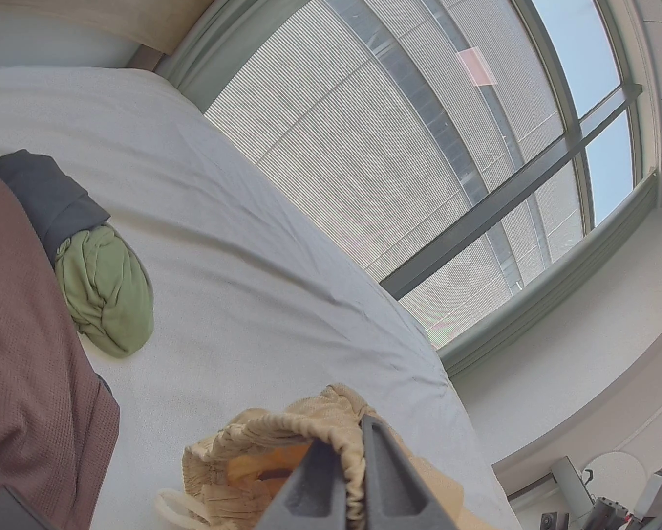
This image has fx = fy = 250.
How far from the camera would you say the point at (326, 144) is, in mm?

Approximately 1133 mm.

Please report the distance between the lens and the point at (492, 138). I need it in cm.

Approximately 119.0 cm.

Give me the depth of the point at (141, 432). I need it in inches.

Approximately 6.4 in.

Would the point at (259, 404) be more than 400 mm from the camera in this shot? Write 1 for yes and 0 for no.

0

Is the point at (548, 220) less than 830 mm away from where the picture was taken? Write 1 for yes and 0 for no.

0

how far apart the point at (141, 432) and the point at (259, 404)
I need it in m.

Approximately 0.144 m.

